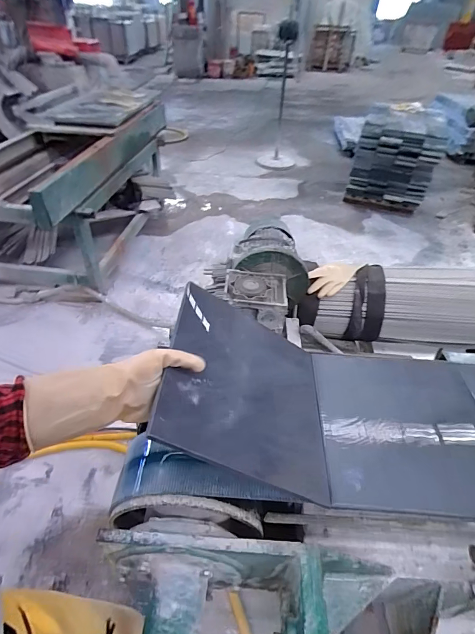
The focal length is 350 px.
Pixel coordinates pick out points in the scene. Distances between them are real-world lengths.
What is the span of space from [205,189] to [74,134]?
1.170 meters

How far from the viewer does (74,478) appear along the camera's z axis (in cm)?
126.0

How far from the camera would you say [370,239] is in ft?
8.075

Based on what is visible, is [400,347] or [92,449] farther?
[92,449]

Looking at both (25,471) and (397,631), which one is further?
(25,471)

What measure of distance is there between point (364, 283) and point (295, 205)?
5.905 feet

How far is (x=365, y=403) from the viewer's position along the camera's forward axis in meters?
0.726

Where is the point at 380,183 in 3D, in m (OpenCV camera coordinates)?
(1.036, -0.968, 2.559)

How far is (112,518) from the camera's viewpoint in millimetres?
572

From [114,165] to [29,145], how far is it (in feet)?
1.372

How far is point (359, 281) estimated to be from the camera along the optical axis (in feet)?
3.438

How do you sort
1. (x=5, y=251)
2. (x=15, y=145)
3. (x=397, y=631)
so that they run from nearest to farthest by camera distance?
(x=397, y=631), (x=15, y=145), (x=5, y=251)

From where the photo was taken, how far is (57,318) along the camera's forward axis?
1.765 m

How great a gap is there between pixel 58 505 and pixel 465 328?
1391 mm

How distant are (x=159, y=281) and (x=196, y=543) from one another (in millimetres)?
1626

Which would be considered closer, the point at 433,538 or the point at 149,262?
the point at 433,538

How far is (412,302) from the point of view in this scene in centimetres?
100.6

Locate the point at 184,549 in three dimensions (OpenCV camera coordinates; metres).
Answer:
(-0.078, 0.338, 0.514)

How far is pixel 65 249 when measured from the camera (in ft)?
7.019

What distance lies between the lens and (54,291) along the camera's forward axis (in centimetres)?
176.8

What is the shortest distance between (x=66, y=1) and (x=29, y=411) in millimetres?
2370

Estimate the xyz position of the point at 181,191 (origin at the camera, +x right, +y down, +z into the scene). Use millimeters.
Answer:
(-377, -849, 2379)

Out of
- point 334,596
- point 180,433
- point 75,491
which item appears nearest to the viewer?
point 180,433
